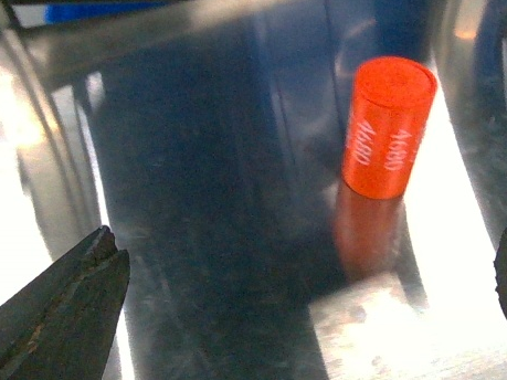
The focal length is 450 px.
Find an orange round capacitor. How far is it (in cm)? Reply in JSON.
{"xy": [394, 87], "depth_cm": 24.9}
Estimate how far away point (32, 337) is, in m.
0.07
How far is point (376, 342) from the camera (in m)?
0.23
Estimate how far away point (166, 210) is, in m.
0.29
